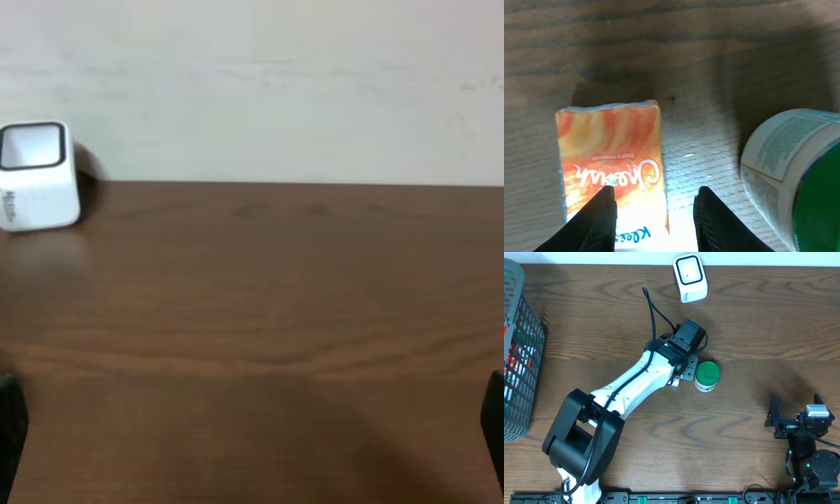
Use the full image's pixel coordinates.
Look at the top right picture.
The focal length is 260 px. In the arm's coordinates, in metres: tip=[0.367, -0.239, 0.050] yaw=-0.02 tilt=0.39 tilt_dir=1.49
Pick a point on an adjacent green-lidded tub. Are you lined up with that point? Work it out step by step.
Adjacent green-lidded tub: pixel (826, 181)
Going straight down, the gripper lands at: (650, 175)
Error right in the picture ~ 0.056 m
Error up in the picture ~ 0.013 m (as if seen from straight overhead; perspective puts the point's pixel below the landing spot)
Picture right, in the arm's axes = (cos(yaw), sin(yaw)) = (cos(-0.02), sin(-0.02)) = (1.000, -0.020)
Picture up, in the arm's axes = (-sin(yaw), cos(yaw)) = (0.020, 1.000)
Move = error right * picture right + error up * picture up = 0.056 * (1.000, -0.020) + 0.013 * (0.020, 1.000) = (0.056, 0.012) m
New position = tip + move = (0.367, -0.239) + (0.056, 0.012) = (0.423, -0.227) m
Length of the move = sqrt(0.056**2 + 0.012**2) = 0.057 m
Lined up (within 0.02 m)? 0.057 >= 0.02, so no
